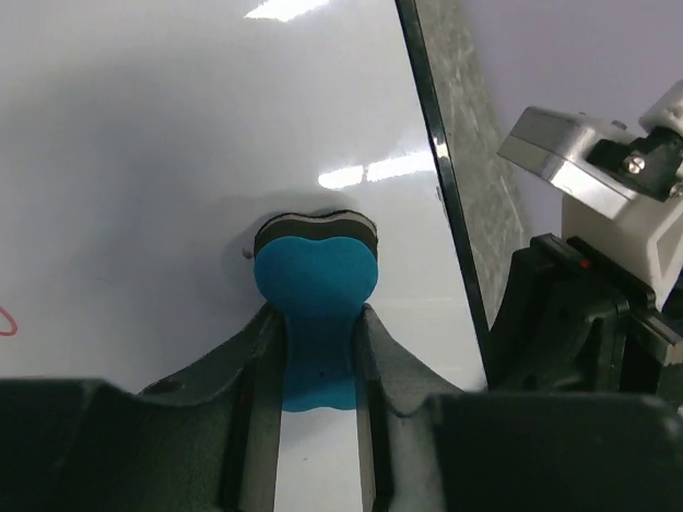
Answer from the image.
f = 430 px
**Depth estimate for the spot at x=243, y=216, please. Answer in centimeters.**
About 12 cm from the camera.

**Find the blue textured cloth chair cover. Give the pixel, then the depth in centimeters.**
I can't find the blue textured cloth chair cover in this picture.

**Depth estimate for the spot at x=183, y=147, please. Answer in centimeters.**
That's 11 cm.

